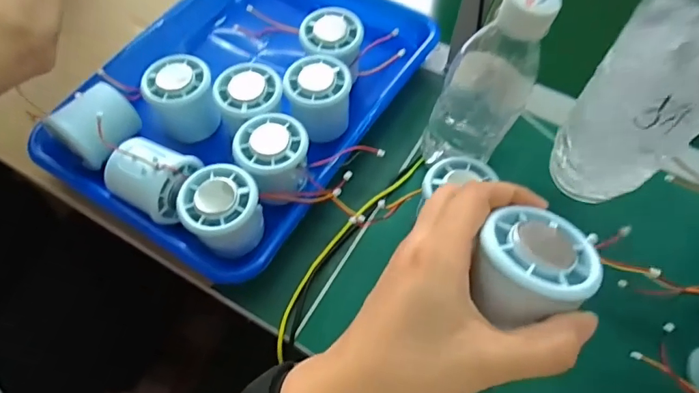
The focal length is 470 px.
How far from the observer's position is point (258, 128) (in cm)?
36.7

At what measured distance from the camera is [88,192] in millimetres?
387

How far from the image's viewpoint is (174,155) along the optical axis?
1.178 feet

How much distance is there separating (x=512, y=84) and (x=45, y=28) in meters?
0.352

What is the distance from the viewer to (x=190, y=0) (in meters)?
0.474

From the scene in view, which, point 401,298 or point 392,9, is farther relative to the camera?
point 392,9

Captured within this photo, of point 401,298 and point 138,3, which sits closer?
point 401,298

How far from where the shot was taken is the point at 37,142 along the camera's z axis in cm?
38.8

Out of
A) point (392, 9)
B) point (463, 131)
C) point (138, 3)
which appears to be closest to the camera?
point (463, 131)

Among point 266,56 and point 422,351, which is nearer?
point 422,351

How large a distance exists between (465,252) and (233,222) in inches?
6.86

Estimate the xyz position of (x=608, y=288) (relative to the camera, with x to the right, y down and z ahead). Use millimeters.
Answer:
(210, 75, 379)

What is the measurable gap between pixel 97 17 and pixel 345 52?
1.341ft

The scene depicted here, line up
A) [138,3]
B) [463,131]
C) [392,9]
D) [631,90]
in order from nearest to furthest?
[631,90] < [463,131] < [392,9] < [138,3]

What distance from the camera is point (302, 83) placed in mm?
388

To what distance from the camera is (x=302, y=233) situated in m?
0.392

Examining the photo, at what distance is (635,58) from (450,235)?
0.153 metres

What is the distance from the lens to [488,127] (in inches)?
14.61

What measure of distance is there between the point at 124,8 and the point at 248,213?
47.3cm

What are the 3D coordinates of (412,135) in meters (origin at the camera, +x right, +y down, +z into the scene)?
(0.060, -0.058, 0.444)

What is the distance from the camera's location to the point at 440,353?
0.204 metres

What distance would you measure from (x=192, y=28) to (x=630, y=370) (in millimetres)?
504

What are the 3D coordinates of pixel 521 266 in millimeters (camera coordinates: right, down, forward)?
(77, 31, 210)
